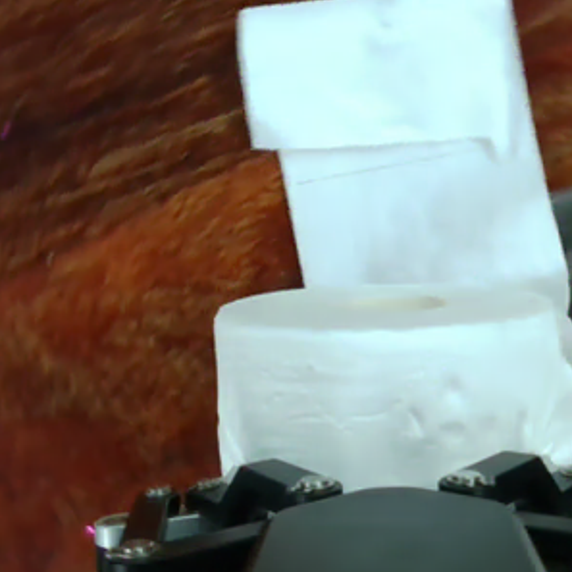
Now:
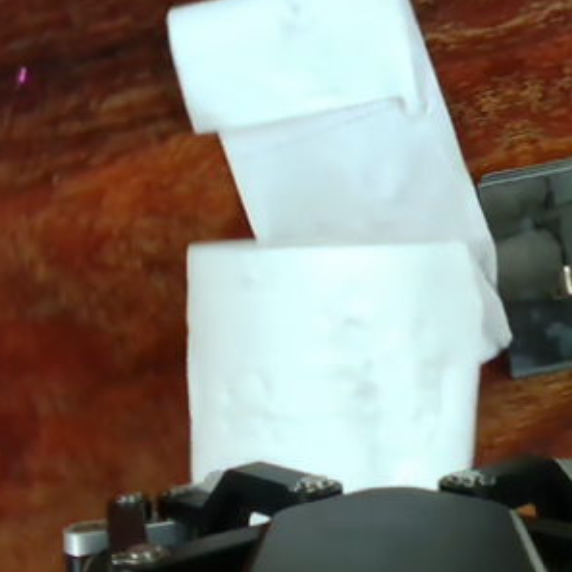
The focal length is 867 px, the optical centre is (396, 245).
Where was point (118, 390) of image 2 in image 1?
[143, 484]
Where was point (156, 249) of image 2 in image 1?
[170, 323]
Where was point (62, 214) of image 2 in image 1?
[60, 296]
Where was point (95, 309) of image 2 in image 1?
[108, 397]
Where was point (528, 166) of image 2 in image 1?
out of view
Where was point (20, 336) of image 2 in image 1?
[29, 436]
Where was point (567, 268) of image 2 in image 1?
out of view
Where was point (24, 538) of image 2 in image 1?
out of view
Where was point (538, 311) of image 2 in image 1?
out of view
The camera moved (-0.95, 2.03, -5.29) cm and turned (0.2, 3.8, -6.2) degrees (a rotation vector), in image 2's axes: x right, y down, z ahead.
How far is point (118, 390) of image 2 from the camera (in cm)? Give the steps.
In image 1: (143, 484)
Lens distortion: small
Without the rotation = (143, 484) rotated by (-0.2, -3.8, 6.2) degrees = (54, 460)
Parallax in y = 460 - 390 = 70 px
Pixels from centre = 460 - 245 = 215 px
Depth = (focal length × move down - pixels from centre × move ahead) / parallax = (867 × 2.03 - 215 × (-5.29)) / 70 = (1760.01 - (-1137.35)) / 70 = 2897.36 / 70 = 41.4 cm
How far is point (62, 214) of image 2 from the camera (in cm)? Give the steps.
In image 1: (60, 296)
Lens distortion: small
Without the rotation = (60, 296) rotated by (-0.2, -3.8, 6.2) degrees = (-12, 260)
Parallax in x = -12 - 62 = -74 px
Pixels from centre = -12 - 396 = -408 px
Depth = (focal length × move right - pixels from centre × move ahead) / parallax = (867 × (-0.95) - (-408) × (-5.29)) / (-74) = (-823.65 - 2158.32) / (-74) = -2981.97 / (-74) = 40.3 cm
